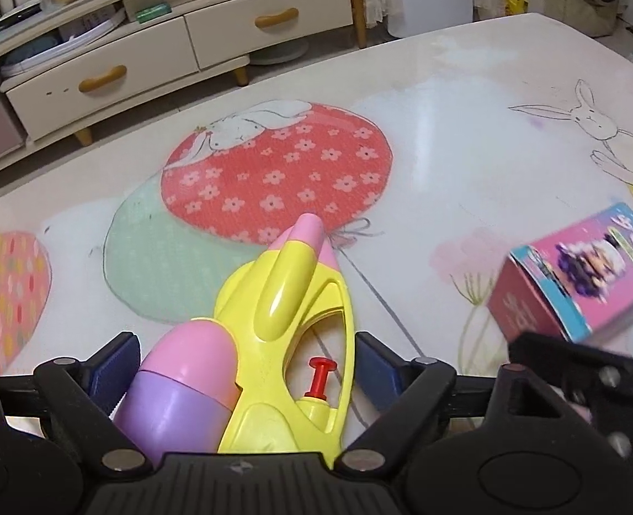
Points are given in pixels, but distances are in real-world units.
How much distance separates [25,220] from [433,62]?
1.110 feet

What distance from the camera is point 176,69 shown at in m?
0.999

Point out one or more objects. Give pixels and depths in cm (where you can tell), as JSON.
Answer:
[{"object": "water gun", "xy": [268, 328]}, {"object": "table", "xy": [461, 124], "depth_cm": 25.2}]

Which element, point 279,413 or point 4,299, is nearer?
point 279,413

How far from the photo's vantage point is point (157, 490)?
0.171ft

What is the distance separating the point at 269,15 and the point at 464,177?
1046 millimetres

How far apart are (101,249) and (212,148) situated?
3.83 inches

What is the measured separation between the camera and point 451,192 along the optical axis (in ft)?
0.701

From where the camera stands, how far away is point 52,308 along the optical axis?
18.3 cm

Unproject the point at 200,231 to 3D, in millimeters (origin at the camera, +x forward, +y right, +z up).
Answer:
(209, -61, 13)

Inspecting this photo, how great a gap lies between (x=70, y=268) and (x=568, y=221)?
0.277 metres

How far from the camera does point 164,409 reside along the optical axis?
0.110 meters

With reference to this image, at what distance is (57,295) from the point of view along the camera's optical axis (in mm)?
188

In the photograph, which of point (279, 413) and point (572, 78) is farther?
point (572, 78)

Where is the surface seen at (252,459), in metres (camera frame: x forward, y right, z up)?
(0.062, -0.009, -0.033)

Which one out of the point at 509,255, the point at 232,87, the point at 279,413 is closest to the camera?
the point at 279,413

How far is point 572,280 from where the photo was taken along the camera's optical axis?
12.8 centimetres

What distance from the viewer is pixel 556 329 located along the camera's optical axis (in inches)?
4.73
